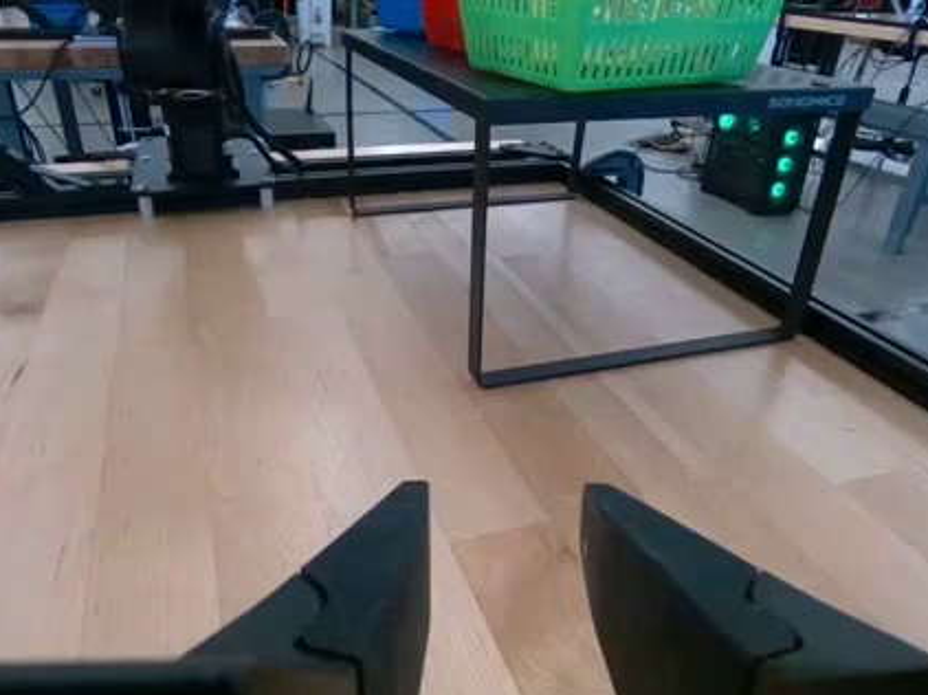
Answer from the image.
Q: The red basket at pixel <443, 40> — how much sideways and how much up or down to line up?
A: About 1.5 cm left and 10.9 cm up.
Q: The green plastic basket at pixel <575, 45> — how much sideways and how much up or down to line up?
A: About 4.6 cm right and 9.0 cm up.
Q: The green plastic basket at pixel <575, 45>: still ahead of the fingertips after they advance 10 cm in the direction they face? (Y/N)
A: Y
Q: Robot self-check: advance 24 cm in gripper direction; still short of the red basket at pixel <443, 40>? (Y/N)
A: Y
